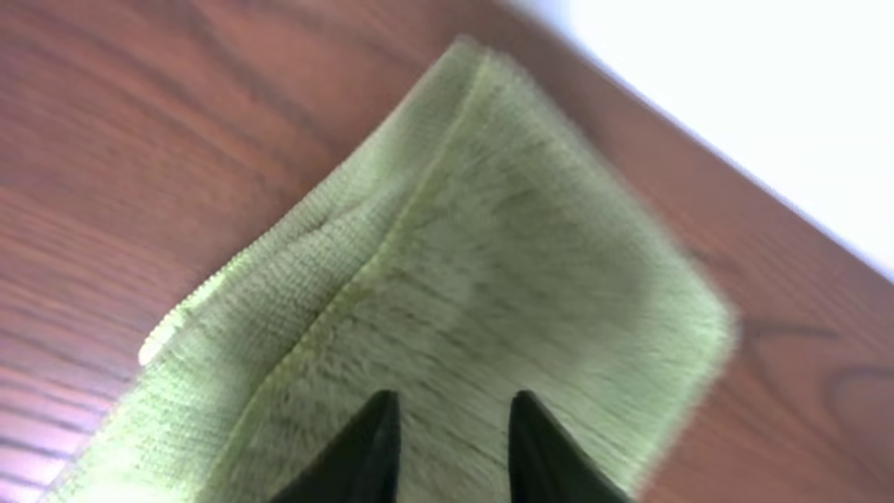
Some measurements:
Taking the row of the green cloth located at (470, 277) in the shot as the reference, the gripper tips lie below it.
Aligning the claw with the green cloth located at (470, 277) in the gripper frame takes 1.1cm right and 4.7cm down.
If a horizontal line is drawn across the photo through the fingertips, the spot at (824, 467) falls below it.
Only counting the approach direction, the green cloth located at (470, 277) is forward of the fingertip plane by 14.2cm.
